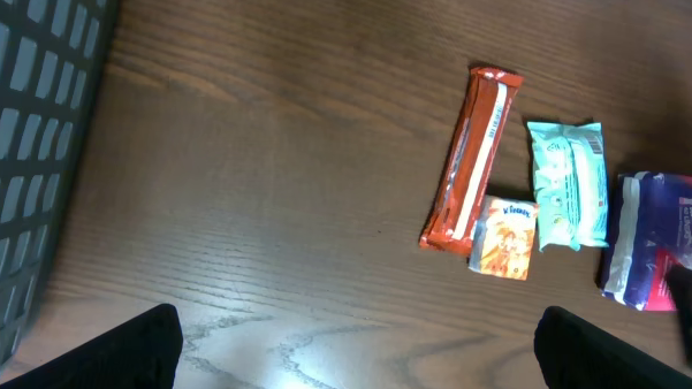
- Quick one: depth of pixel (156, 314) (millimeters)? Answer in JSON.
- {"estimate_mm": 90}
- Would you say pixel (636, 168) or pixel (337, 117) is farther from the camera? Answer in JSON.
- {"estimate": "pixel (636, 168)"}
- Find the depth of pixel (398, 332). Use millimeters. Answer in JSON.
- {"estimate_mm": 360}
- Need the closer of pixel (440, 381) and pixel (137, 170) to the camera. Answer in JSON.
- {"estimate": "pixel (137, 170)"}
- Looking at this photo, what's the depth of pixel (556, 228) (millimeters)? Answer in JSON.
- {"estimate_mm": 348}
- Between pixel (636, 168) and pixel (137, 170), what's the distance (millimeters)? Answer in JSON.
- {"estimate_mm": 496}
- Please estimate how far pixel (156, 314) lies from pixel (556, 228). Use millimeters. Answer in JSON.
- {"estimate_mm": 356}
